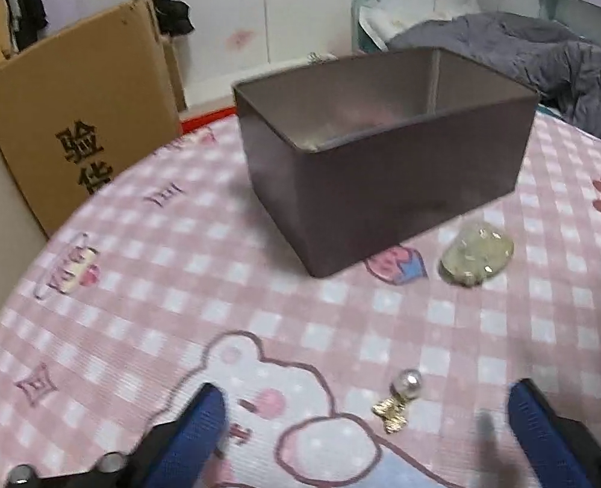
Q: What's the range from the camera to point (186,13), in meters? Just the number.
A: 1.053
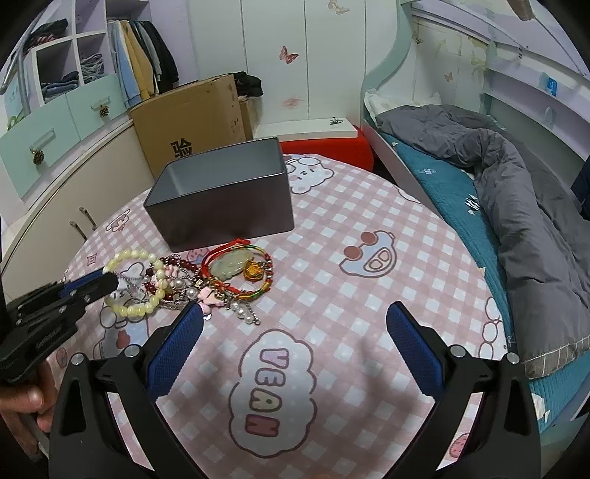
Q: What's the range from the camera to point (417,71), in meters? Just the number.
A: 1.092
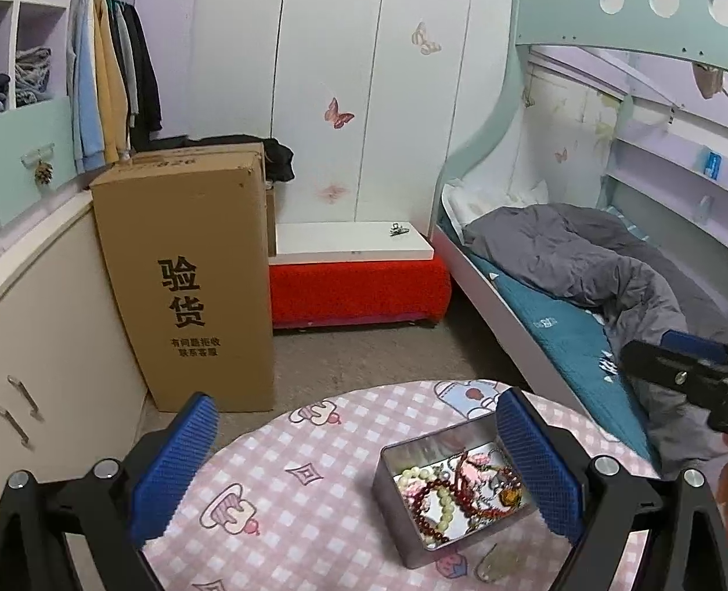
Q: What's the range from the camera to point (327,202), in meters? Just the number.
A: 1.534
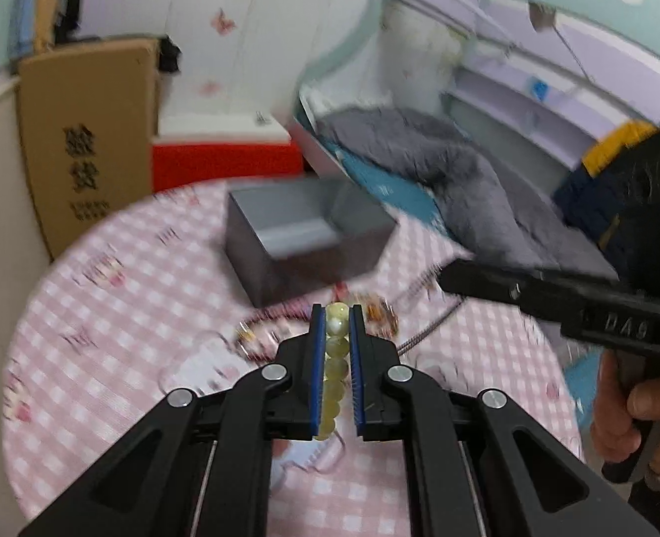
Q: What's the range from the camera to point (485,319), in meters? Just the number.
A: 0.323
